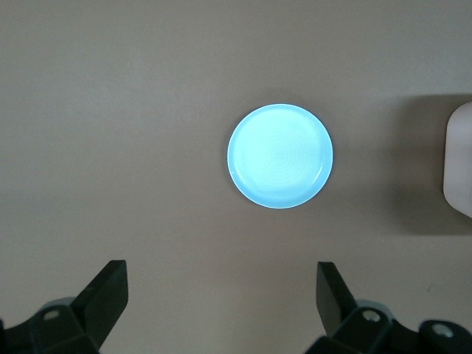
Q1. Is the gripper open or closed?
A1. The gripper is open, with its two fingers spread wide apart.

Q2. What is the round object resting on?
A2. a plain grey-beige surface

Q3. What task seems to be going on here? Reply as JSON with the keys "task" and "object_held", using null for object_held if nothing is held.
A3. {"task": "possibly approaching the light blue round object to pick it up", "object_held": null}

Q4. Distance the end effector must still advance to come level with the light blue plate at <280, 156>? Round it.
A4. 17 inches

